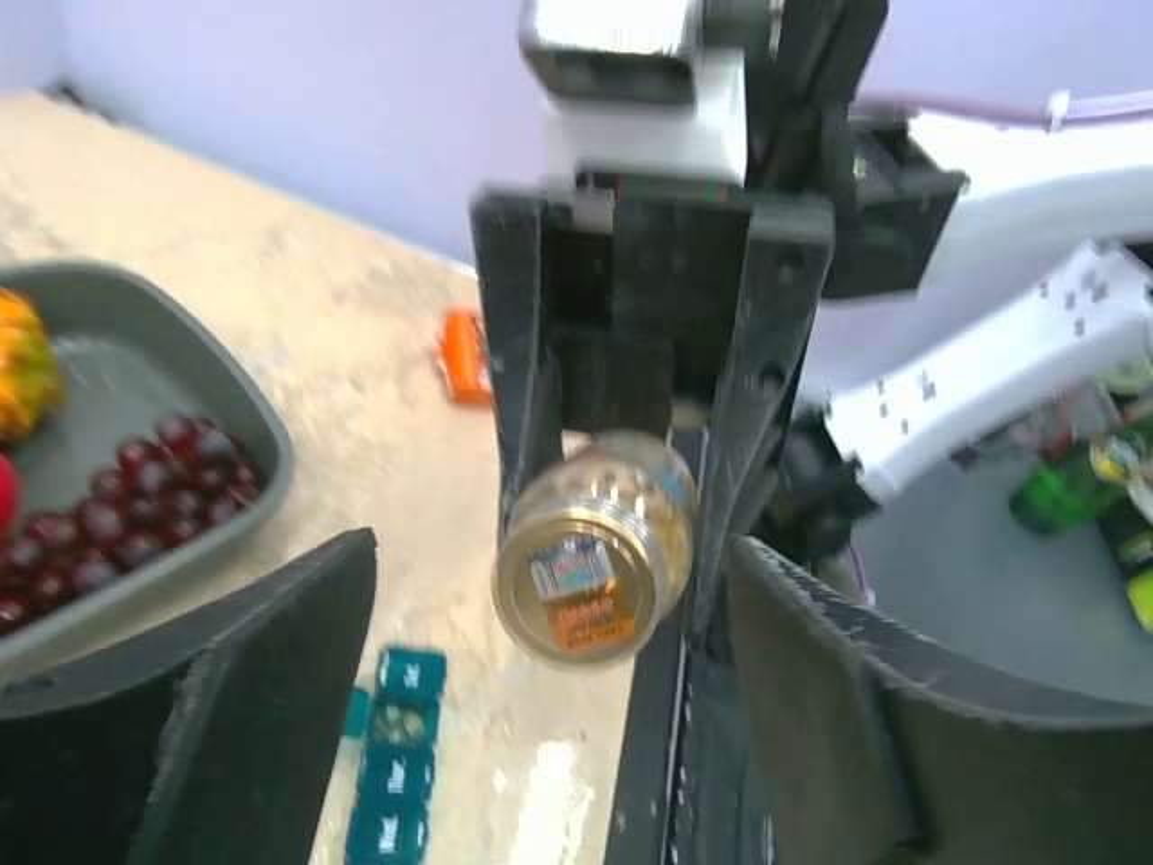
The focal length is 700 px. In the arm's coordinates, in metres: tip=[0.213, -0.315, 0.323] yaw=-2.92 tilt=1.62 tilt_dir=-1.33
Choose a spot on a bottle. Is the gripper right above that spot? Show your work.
Bottle: at (595, 559)
Spot straight below the gripper: (532, 590)
Error right in the image: about 0.011 m
Error up in the image: about 0.004 m
Image right, in the arm's axes = (cos(yaw), sin(yaw)) = (cos(-2.92), sin(-2.92)) = (-0.976, -0.220)
Image up, in the arm's axes = (-sin(yaw), cos(yaw)) = (0.220, -0.976)
Move = error right * image right + error up * image up = 0.011 * (-0.976, -0.220) + 0.004 * (0.220, -0.976) = (-0.010, -0.006) m
Target = tip + move = (0.213, -0.315) + (-0.010, -0.006) = (0.203, -0.321) m
Distance to move = sqrt((-0.010)^2 + (-0.006)^2) = 0.012 m
Lined up (within 0.02 m)? 0.012 < 0.02, so yes
